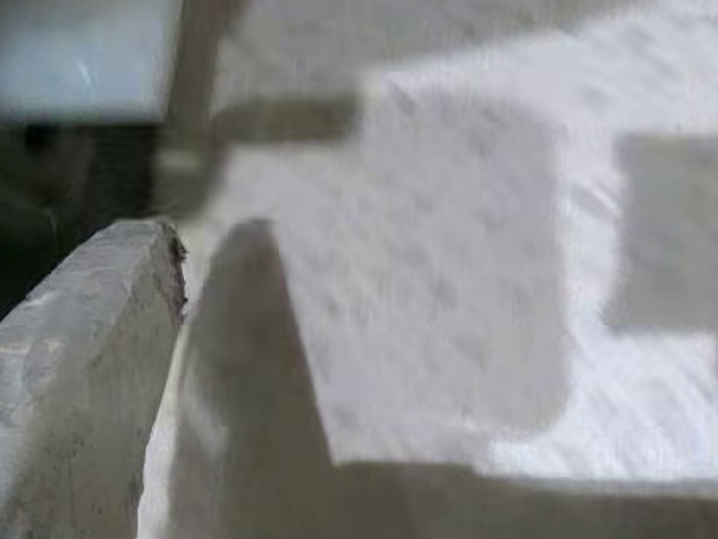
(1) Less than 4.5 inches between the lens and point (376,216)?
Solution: No
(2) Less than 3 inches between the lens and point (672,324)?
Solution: No
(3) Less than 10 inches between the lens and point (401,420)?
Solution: Yes
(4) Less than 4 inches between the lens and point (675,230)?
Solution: No
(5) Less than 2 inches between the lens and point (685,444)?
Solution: No
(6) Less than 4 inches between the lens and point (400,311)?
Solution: No
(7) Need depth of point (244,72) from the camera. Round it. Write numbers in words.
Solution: Six inches
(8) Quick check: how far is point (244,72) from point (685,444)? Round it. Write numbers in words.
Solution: Three inches
